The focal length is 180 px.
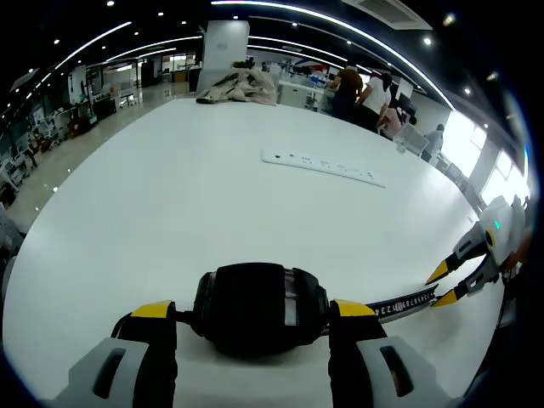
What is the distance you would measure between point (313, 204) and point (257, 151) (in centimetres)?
16.6

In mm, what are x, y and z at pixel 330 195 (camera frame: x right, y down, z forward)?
(116, -33, 283)

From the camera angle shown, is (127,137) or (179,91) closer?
(127,137)

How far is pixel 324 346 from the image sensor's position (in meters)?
0.127

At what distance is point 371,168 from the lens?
407mm

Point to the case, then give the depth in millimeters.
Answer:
(259, 298), 76 millimeters

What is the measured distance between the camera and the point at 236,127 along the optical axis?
0.435 meters

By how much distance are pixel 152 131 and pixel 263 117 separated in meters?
0.351

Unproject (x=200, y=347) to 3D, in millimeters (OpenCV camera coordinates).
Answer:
(-51, 111, 117)

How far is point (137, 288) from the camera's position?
0.454 ft

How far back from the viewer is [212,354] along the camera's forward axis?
114mm

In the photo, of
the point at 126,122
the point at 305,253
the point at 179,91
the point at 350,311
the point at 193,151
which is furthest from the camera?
the point at 179,91

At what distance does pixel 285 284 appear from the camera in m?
0.082

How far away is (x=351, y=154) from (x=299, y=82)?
5.093 metres

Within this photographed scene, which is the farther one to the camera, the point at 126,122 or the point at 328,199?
the point at 126,122

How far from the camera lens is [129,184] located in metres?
0.235

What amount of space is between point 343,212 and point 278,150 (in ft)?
0.645

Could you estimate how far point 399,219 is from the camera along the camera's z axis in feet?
0.906
